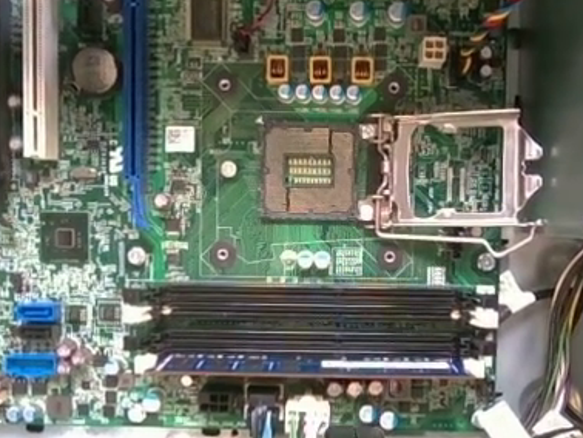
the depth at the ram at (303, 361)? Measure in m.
Estimated at 0.259 metres.
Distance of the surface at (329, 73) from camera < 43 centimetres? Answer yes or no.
Yes.
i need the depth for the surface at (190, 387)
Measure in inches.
Around 10.9 inches.
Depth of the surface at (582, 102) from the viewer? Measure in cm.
The depth is 21.2 centimetres.
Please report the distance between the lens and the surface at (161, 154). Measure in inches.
The depth is 11.0 inches.
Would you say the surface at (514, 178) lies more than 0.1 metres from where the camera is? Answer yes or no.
Yes.
